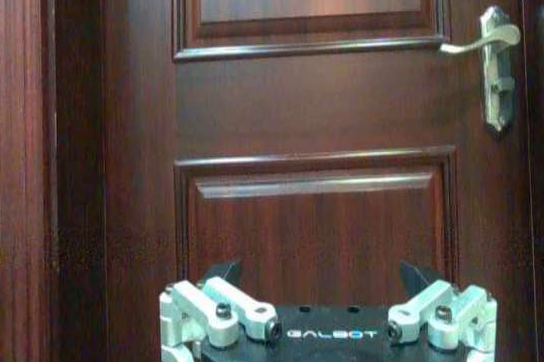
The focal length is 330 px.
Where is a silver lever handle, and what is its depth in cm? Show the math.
Location: (506, 34)
Opposite edges: (452, 54), (520, 32)
Size in the image = sqrt((520 - 452)^2 + (54 - 32)^2) = 71 px
Physical size ≈ 10.6 cm
Distance from the camera = focal length * physical size / size in the image = 330 * 10.6 / 71 = 49.3 cm
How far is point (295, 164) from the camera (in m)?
0.526
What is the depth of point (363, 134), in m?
0.526
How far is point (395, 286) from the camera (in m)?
0.527
